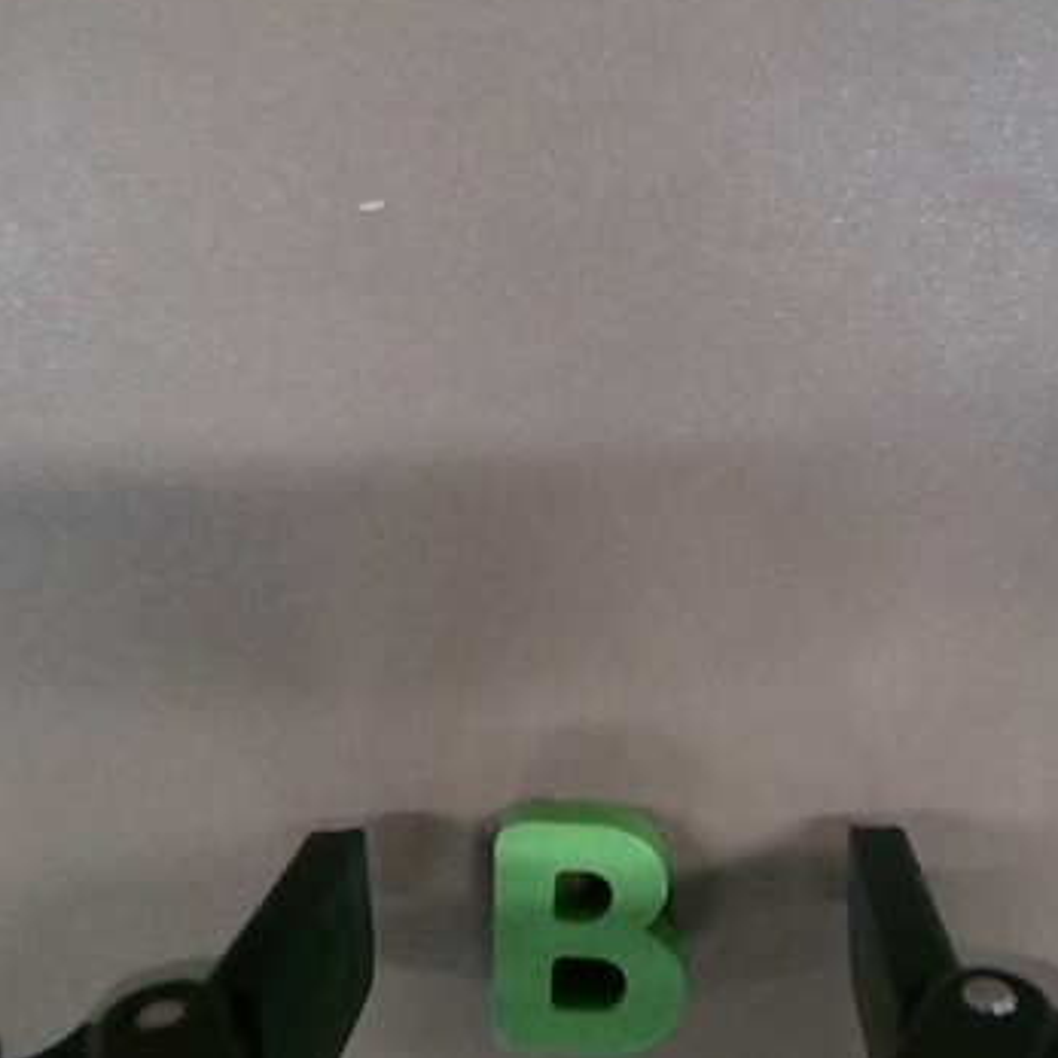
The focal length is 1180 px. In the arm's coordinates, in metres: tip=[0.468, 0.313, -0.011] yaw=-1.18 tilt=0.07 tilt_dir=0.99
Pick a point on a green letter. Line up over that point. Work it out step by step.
Green letter: at (586, 937)
Going straight down, the gripper lands at: (606, 876)
Offset right in the picture ≈ -0.002 m
Offset up in the picture ≈ -0.001 m
Picture right, in the arm's axes = (cos(yaw), sin(yaw)) = (cos(-1.18), sin(-1.18)) = (0.381, -0.925)
Picture up, in the arm's axes = (-sin(yaw), cos(yaw)) = (0.925, 0.381)
Move = offset right × picture right + offset up × picture up = -0.002 × (0.381, -0.925) + (-0.001) × (0.925, 0.381) = (-0.002, 0.001) m
New position = tip + move = (0.468, 0.313) + (-0.002, 0.001) = (0.466, 0.314) m
Distance to move = √((-0.002)² + 0.001²) = 0.002 m
Lined up before the move (within 0.02 m)? 0.002 < 0.02, so yes
